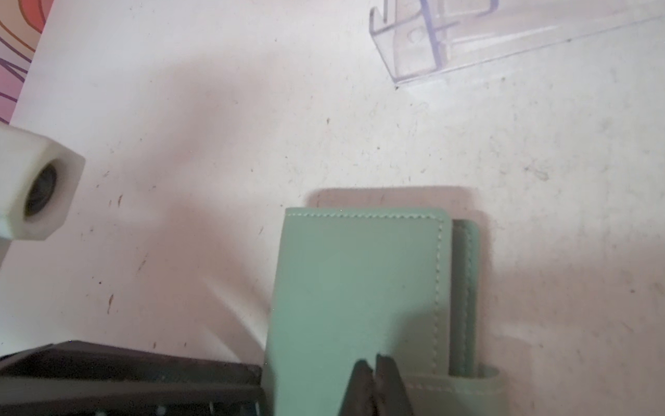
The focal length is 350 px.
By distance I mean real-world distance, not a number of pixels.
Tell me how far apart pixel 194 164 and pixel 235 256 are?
0.067 meters

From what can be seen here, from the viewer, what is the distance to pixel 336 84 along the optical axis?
0.531ft

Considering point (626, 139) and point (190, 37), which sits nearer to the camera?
point (626, 139)

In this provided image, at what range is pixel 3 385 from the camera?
112mm

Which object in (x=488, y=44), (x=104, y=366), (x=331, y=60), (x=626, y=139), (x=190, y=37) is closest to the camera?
(x=626, y=139)

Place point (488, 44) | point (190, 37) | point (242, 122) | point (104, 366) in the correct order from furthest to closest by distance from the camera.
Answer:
point (190, 37), point (242, 122), point (104, 366), point (488, 44)

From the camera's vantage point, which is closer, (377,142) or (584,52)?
(584,52)

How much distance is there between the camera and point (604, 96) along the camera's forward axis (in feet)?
0.318

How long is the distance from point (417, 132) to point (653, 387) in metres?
0.098

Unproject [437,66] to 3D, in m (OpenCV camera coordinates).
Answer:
(0.042, -0.052, 0.130)

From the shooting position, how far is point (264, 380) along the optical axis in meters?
0.134

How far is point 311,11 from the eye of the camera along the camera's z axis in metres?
0.183

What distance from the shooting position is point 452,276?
0.351 feet

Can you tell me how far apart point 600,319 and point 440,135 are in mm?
73

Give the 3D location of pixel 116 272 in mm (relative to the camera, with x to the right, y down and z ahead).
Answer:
(-134, 37, 240)

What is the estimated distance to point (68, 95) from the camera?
36.1 cm

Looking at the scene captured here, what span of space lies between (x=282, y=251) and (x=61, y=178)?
0.272ft

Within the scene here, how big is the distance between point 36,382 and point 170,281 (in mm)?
91

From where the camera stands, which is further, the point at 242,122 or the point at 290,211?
the point at 242,122

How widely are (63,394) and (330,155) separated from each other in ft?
0.363

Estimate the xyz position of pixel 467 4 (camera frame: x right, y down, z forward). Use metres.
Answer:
(0.054, -0.077, 0.129)

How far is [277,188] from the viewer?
171 mm

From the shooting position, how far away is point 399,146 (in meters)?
0.136
